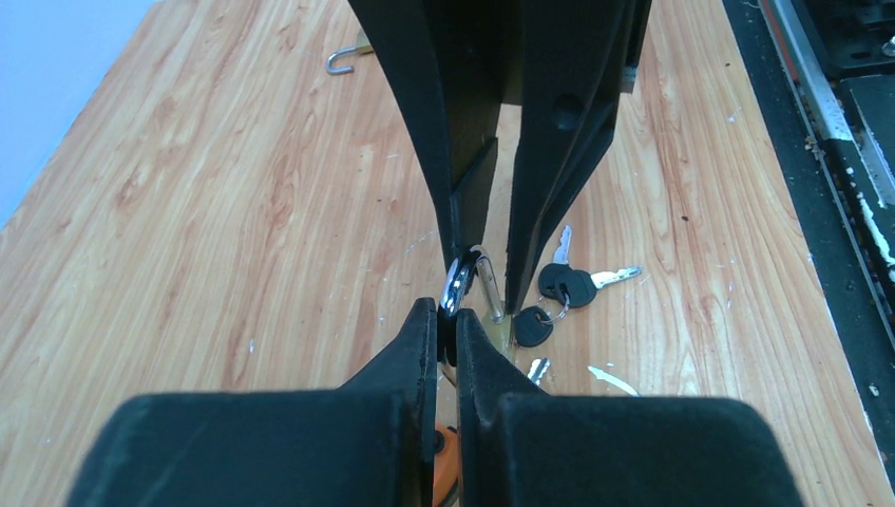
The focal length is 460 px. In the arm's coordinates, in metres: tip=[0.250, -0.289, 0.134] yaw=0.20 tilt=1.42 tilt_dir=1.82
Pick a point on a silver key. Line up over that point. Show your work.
Silver key: at (604, 279)
Where the gripper would land: (520, 404)
Error right in the image ≈ 0.055 m
Error up in the image ≈ 0.069 m
Image right, in the arm's axes = (cos(yaw), sin(yaw)) = (cos(0.20), sin(0.20)) = (0.980, 0.199)
Image up, in the arm's axes = (-sin(yaw), cos(yaw)) = (-0.199, 0.980)
Move = error right · image right + error up · image up = 0.055 · (0.980, 0.199) + 0.069 · (-0.199, 0.980) = (0.040, 0.079) m
Goal = tip + move = (0.250, -0.289) + (0.040, 0.079) = (0.290, -0.210) m
Distance to move = √(0.040² + 0.079²) = 0.089 m
Lined up before the move (within 0.02 m)? 0.089 ≥ 0.02, so no
